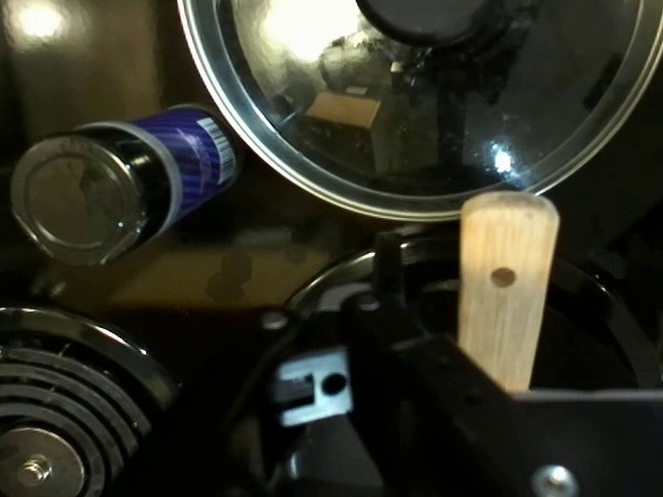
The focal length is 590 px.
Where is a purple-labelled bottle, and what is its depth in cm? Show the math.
Pixel: (114, 178)
Endpoints: (96, 122), (156, 234)
Apparent span = sqrt((156 - 96)**2 + (234 - 122)**2) = 127 px
Actual span ~ 4.2 cm
Distance = focal length * actual span / apparent span = 590 * 4.2 / 127 = 19.5 cm
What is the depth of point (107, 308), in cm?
32.5
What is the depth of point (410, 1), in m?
0.195
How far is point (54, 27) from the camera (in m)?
0.287
